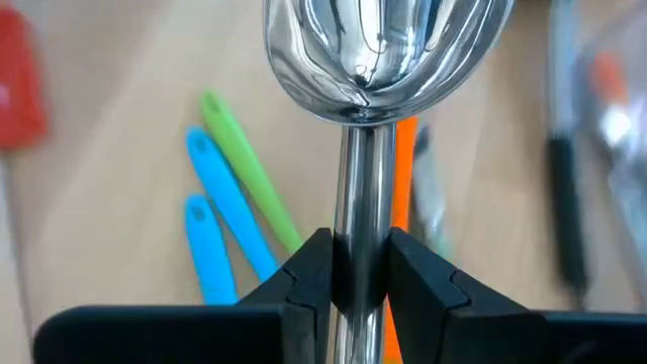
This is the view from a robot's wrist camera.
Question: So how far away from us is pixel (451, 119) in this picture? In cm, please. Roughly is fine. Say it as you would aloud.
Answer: Twenty-four centimetres.

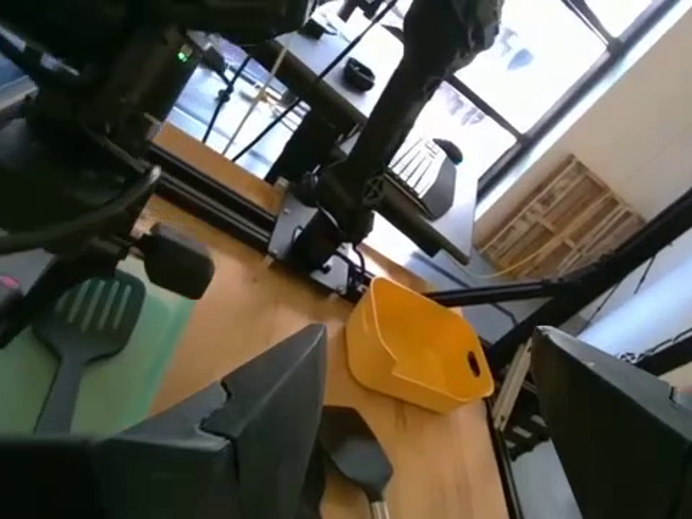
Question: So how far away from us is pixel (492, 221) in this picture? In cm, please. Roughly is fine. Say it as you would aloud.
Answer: Three hundred sixty centimetres.

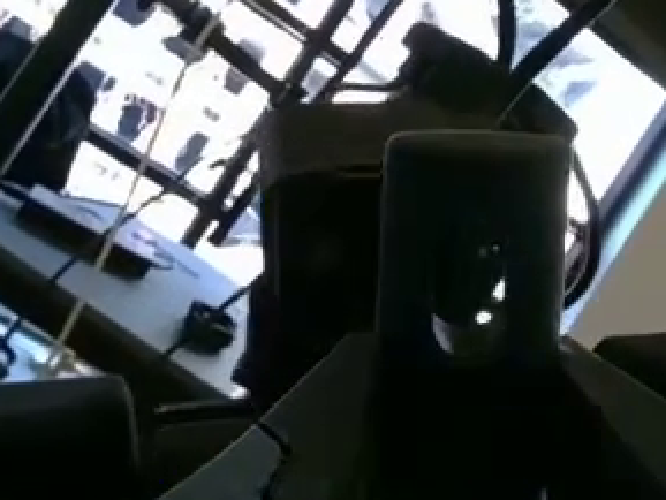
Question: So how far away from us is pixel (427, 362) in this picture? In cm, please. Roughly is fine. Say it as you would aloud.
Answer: Nine centimetres.

